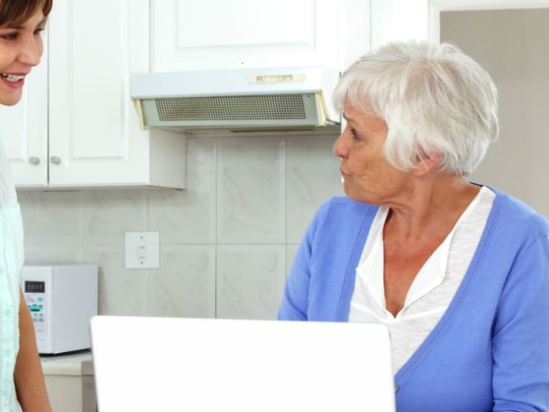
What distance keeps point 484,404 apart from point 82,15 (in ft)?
7.63

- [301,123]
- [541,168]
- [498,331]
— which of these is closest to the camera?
[498,331]

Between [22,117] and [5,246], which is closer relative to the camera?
[5,246]

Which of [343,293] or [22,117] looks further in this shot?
[22,117]

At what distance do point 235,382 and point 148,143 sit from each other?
92.4 inches

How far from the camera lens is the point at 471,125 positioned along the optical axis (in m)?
1.54

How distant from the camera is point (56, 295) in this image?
11.3 ft

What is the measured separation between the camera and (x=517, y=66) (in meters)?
5.17

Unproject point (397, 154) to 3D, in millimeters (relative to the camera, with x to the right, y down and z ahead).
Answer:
(179, -75, 1540)

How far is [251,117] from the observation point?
126 inches

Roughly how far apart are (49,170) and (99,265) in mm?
453

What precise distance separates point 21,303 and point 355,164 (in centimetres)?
58

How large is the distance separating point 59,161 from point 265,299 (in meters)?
0.81

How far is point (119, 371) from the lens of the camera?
109 cm

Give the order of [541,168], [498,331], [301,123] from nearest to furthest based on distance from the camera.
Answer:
[498,331] → [301,123] → [541,168]

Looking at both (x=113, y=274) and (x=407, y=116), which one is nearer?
(x=407, y=116)

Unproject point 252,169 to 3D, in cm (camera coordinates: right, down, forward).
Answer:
(-7, -12, 356)

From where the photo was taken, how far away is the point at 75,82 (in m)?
3.41

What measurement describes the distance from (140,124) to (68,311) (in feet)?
2.24

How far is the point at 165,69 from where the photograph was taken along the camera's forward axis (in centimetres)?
328

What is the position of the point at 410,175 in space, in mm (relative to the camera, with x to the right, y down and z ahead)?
(202, -45, 1568)

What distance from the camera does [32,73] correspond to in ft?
11.1

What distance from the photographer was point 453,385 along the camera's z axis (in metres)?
1.44
